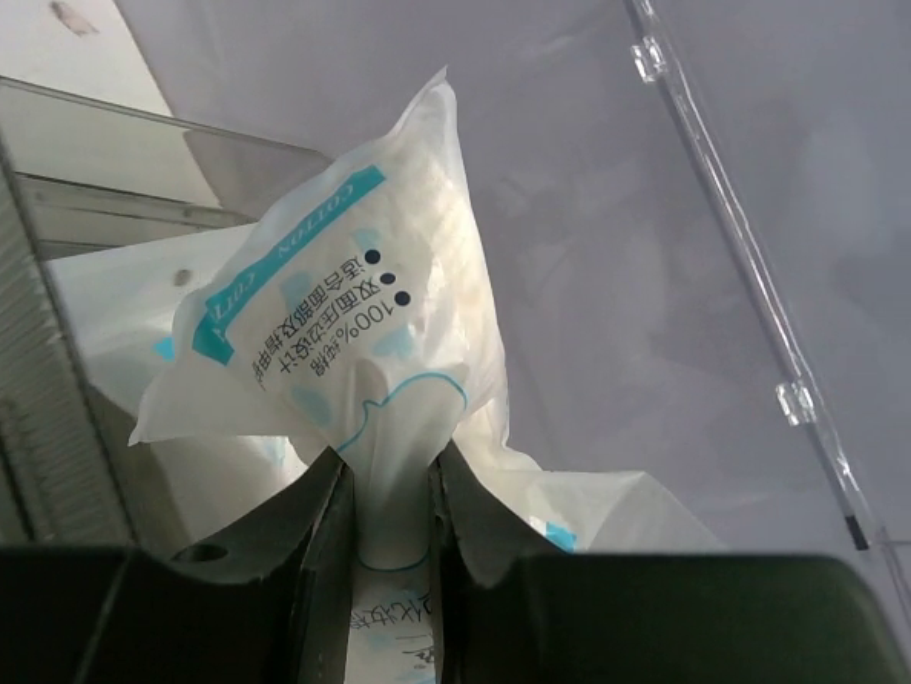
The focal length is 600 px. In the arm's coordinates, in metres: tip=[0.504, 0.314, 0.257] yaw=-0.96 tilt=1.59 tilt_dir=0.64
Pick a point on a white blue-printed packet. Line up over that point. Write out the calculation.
White blue-printed packet: pixel (336, 307)
Going straight down, the gripper lands at: (395, 443)
Error right in the picture: about -0.040 m
Error up in the picture: about 0.005 m
Picture right, in the arm's axes = (cos(yaw), sin(yaw)) = (cos(-0.96), sin(-0.96)) = (0.574, -0.819)
Picture up, in the arm's axes = (-sin(yaw), cos(yaw)) = (0.819, 0.574)
Move = error right * picture right + error up * picture up = -0.040 * (0.574, -0.819) + 0.005 * (0.819, 0.574) = (-0.019, 0.036) m
Goal = tip + move = (0.504, 0.314) + (-0.019, 0.036) = (0.485, 0.350) m
Length of the move = sqrt((-0.019)^2 + 0.036^2) = 0.041 m
Lined up to begin with (within 0.02 m)? 0.041 >= 0.02, so no
